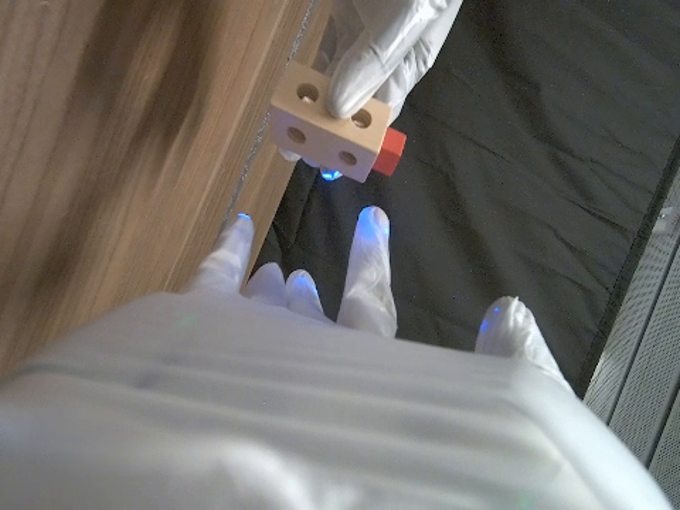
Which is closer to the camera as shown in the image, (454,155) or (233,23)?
(233,23)

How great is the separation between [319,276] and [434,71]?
1.634 feet

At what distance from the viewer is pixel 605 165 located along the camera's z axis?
74.3 cm

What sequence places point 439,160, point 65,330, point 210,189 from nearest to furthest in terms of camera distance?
point 65,330
point 210,189
point 439,160

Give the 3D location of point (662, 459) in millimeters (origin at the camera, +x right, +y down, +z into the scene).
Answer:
(1133, 666, 1095)

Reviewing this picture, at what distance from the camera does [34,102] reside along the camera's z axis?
16.2 centimetres

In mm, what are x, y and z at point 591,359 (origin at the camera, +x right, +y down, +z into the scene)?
(580, 223, 724)

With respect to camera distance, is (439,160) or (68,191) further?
(439,160)

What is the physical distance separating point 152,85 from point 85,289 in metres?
0.150

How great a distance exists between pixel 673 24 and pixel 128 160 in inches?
45.90

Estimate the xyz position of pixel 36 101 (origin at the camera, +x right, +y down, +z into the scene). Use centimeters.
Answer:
(-15.3, -7.1, 16.3)

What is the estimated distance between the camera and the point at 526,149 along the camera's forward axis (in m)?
0.732

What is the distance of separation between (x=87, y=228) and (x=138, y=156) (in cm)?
6.1

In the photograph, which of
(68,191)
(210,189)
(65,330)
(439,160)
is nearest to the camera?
(68,191)

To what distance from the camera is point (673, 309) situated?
1.254 metres

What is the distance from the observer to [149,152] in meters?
0.254

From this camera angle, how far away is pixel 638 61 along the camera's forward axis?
0.757 metres

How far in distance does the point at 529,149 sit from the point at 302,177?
0.519 meters

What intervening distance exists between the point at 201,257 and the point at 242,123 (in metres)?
0.164

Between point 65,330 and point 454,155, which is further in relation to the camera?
point 454,155

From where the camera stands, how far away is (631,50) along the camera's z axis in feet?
2.483

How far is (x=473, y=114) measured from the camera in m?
0.727

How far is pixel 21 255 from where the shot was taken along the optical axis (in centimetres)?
18.5
